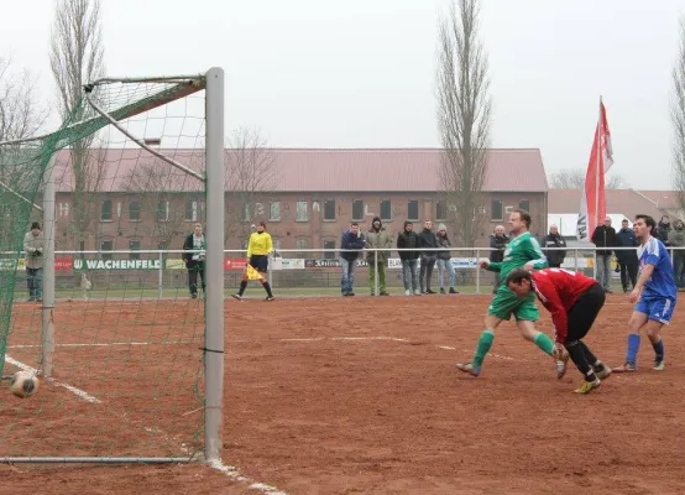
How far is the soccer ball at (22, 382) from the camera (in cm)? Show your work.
Edges: (11, 384), (38, 384)
Real size ≈ 23.2 cm
Size in the image = 38 - 11 = 27 px
Focal length ≈ 1070 px
Distance = focal length · real size / size in the image = 1070 · 23.2 / 27 = 919.4 cm
